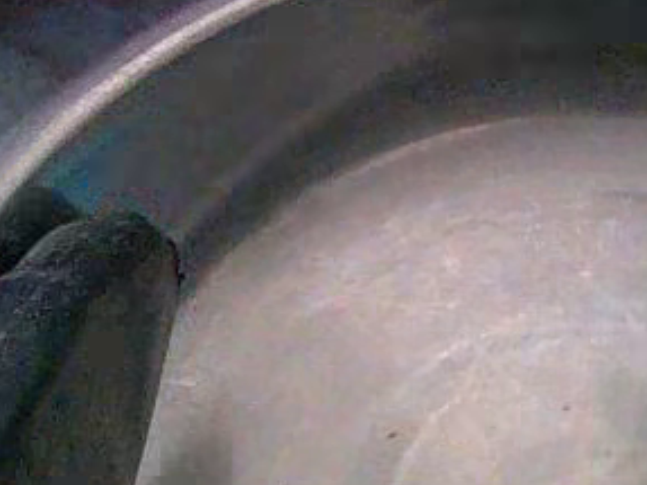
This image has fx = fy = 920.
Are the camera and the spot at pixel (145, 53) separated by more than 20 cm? No
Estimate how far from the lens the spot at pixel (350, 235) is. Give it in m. 0.122
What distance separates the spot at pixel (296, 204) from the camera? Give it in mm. 122
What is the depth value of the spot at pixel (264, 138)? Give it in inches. 4.6
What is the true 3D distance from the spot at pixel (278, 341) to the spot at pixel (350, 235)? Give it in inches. 0.7
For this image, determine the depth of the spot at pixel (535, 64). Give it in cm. 12.2
